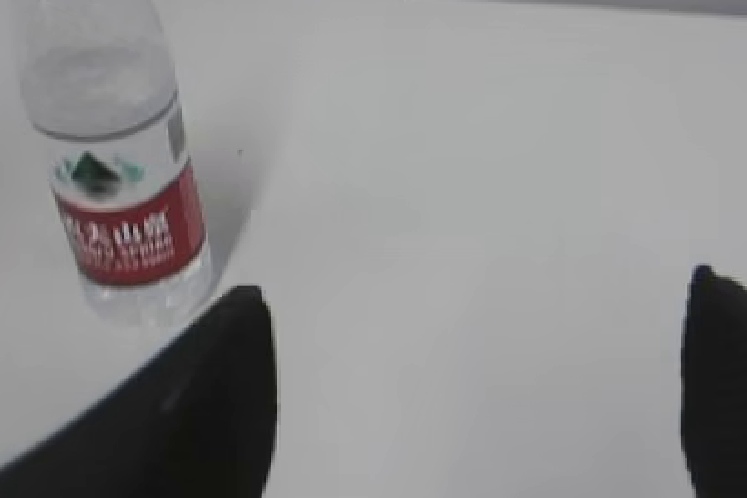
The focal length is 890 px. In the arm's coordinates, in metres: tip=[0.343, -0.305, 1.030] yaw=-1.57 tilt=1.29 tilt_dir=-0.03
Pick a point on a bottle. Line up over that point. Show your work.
Bottle: at (97, 81)
Going straight down, the gripper lands: below the image
Offset right in the image: about -0.140 m
Offset up in the image: about 0.225 m
Image right, in the arm's axes = (cos(yaw), sin(yaw)) = (cos(-1.57), sin(-1.57)) = (0.001, -1.000)
Image up, in the arm's axes = (-sin(yaw), cos(yaw)) = (1.000, 0.001)
Move = offset right * image right + offset up * image up = -0.140 * (0.001, -1.000) + 0.225 * (1.000, 0.001) = (0.225, 0.140) m
New position = tip + move = (0.343, -0.305) + (0.225, 0.140) = (0.568, -0.165) m
Distance to move = sqrt(0.225^2 + 0.140^2) = 0.265 m
Lined up before moving (within 0.02 m)? 0.265 >= 0.02, so no
